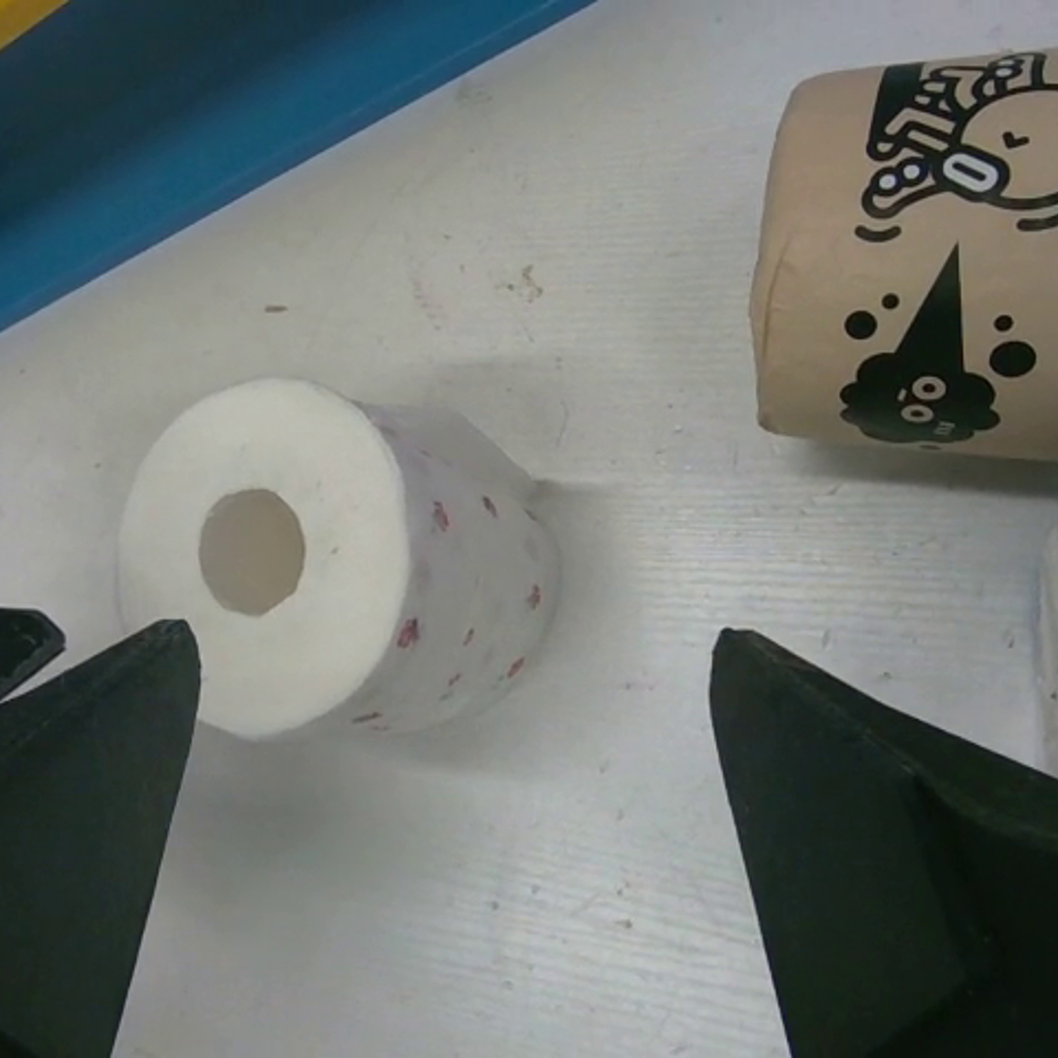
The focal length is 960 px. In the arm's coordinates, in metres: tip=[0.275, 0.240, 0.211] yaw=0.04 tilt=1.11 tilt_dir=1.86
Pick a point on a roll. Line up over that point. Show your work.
Roll: pixel (331, 534)
Where the gripper would land: (722, 674)
Error right in the image ~ -0.087 m
Error up in the image ~ 0.038 m
Image right, in the arm's axes = (cos(yaw), sin(yaw)) = (cos(0.04), sin(0.04)) = (0.999, 0.040)
Image up, in the arm's axes = (-sin(yaw), cos(yaw)) = (-0.040, 0.999)
Move = error right * image right + error up * image up = -0.087 * (0.999, 0.040) + 0.038 * (-0.040, 0.999) = (-0.088, 0.034) m
Goal = tip + move = (0.275, 0.240) + (-0.088, 0.034) = (0.187, 0.274) m
Distance to move = sqrt((-0.088)**2 + 0.034**2) = 0.094 m
Lined up to begin with (within 0.02 m)? 0.094 >= 0.02, so no
